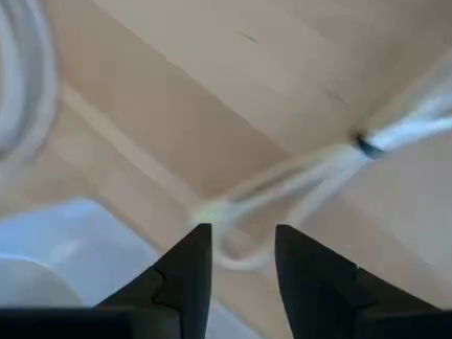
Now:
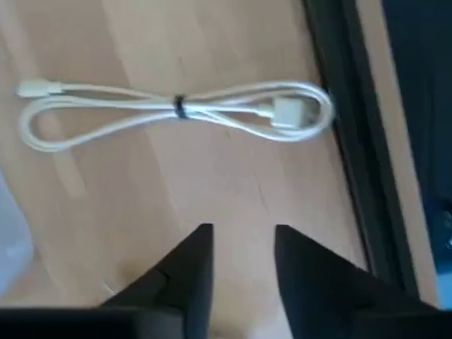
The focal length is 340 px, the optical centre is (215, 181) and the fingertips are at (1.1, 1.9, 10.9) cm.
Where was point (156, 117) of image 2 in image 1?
[344, 174]
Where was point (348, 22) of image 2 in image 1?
out of view
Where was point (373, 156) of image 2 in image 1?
out of view
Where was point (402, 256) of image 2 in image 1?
out of view
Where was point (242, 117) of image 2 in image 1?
out of view
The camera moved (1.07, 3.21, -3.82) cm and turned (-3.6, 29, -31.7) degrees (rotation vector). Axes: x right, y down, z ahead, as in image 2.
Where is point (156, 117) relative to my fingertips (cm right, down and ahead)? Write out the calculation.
In image 1: (344, 174)
Lens distortion: small
Without the rotation = (344, 174) rotated by (3.6, -29, 31.7) degrees = (165, 174)
Parallax in y = 174 - 117 = 57 px
Pixels from centre = 174 - 181 = -7 px
Depth = (focal length * move down - pixels from centre * move ahead) / parallax = (340 * 3.21 - (-7) * (-3.82)) / 57 = (1091.4 - 26.74) / 57 = 1064.66 / 57 = 18.7 cm
Right of the camera = (x - centre x) * depth / focal length = (156 - 215) * 18.7 / 340 = -3.2 cm
Down from the camera = (y - centre y) * depth / focal length = (117 - 181) * 18.7 / 340 = -3.5 cm
From the fingertips = (right, down, depth) - fingertips = (-3.2, -3.5, 18.7) - (1.1, 1.9, 10.9) = (-4.3, -5.4, 7.8) cm
Between the fingers? no
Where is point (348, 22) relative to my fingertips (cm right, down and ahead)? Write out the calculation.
In image 1: out of view, so can't triangulate
Depth by eye: about 16.3 cm
Right of the camera = (x - centre x) * depth / focal length = (348 - 215) * 16.3 / 340 = 6.4 cm
Down from the camera = (y - centre y) * depth / focal length = (22 - 181) * 16.3 / 340 = -7.6 cm
From the fingertips = (right, down, depth) - fingertips = (6.4, -7.6, 16.3) - (1.1, 1.9, 10.9) = (5.3, -9.5, 5.4) cm
Between the fingers? no
